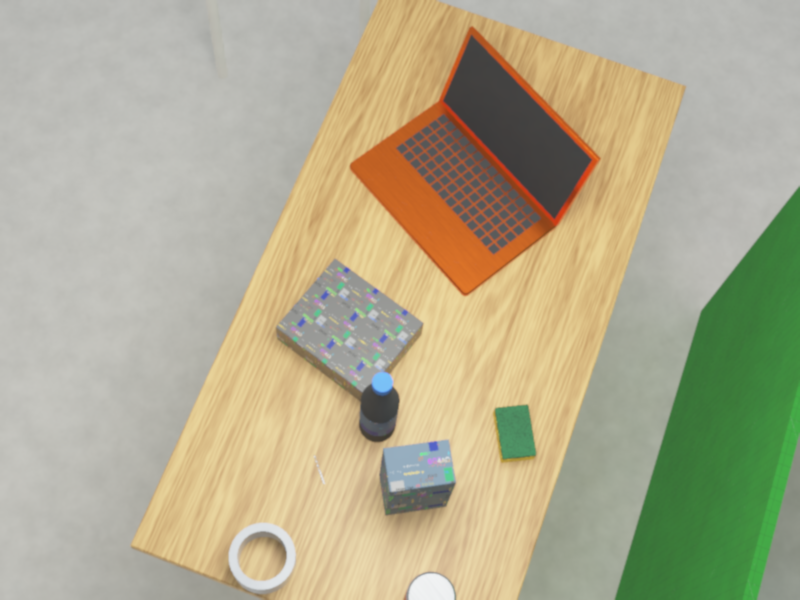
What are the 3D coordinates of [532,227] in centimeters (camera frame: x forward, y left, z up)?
(213.1, -23.0, 12.6)

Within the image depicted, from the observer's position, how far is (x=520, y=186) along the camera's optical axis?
7.072ft

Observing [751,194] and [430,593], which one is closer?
[430,593]

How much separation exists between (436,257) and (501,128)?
0.821 ft

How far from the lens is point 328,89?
3.274 metres

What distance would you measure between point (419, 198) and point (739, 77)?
1567mm

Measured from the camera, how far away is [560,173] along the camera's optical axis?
205.7 centimetres

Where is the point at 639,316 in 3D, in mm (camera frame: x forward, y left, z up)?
(3082, -602, -41)

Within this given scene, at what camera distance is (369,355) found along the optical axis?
1980 millimetres

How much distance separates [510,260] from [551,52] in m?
0.436

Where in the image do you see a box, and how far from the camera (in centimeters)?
(348, 329), 199.4 centimeters

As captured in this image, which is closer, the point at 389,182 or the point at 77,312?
the point at 389,182

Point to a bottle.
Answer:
(379, 409)

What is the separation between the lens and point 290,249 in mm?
2105

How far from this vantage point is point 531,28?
3.377 m

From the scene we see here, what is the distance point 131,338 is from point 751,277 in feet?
4.793

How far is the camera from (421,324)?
6.574 feet

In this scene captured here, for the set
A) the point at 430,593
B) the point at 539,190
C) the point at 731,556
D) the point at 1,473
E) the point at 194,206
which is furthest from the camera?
the point at 194,206

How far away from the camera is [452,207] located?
7.010 ft
